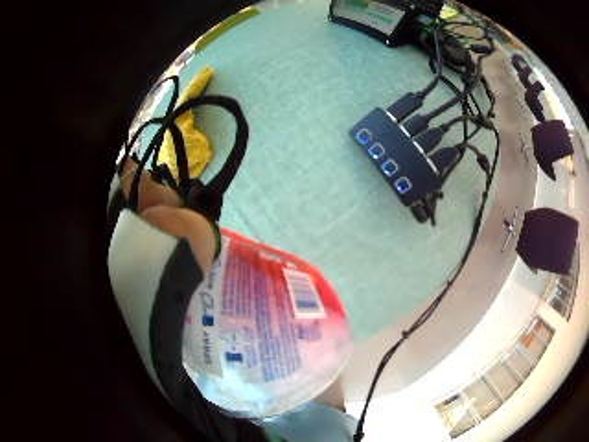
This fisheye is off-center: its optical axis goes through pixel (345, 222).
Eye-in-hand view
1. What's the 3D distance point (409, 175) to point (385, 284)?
Estimated: 0.141 m.
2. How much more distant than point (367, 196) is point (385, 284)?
That's about 0.031 m.
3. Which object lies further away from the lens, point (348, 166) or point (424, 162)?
My answer is point (348, 166).
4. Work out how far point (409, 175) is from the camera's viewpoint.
The depth is 0.115 m.
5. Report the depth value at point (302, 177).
I'd estimate 0.143 m.
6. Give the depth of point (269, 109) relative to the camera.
0.121 m from the camera.
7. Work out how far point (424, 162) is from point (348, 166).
Just about 0.073 m.
